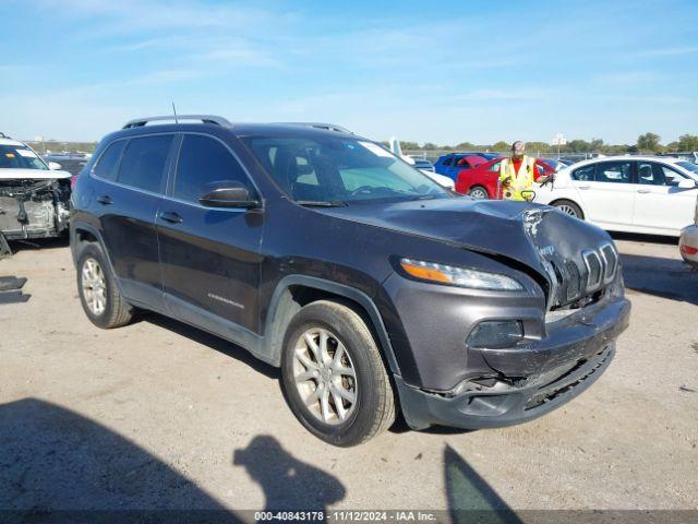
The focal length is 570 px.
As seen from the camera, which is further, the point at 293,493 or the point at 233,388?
the point at 233,388

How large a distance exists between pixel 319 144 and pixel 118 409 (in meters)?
2.26

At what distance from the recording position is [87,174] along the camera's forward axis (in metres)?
5.23

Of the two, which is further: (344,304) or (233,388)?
(233,388)

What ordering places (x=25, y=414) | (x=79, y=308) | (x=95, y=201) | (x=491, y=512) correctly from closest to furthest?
1. (x=491, y=512)
2. (x=25, y=414)
3. (x=95, y=201)
4. (x=79, y=308)

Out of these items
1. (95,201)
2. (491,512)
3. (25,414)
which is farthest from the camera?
(95,201)

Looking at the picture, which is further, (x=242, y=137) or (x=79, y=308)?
(x=79, y=308)

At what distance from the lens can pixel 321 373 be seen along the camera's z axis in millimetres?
3207

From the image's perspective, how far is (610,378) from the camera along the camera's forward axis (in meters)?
4.19

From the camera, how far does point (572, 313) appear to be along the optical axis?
312cm

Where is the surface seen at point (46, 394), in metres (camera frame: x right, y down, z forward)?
(-2.08, 0.91, 3.90)

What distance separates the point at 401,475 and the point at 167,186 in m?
2.64

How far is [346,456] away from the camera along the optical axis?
3.12 m

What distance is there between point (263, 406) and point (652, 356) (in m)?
3.19

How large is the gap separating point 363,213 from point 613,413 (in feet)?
6.79

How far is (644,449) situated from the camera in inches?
127

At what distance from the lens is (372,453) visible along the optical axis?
3156 mm

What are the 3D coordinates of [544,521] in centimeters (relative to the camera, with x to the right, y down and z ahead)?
(90, 119, 260)

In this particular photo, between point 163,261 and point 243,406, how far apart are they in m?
1.26

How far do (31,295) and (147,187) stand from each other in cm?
316

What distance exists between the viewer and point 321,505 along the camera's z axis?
2725 mm

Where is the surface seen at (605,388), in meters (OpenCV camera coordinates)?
(1.82, 0.89, 4.02)

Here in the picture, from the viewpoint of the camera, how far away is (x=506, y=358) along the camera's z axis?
8.67ft
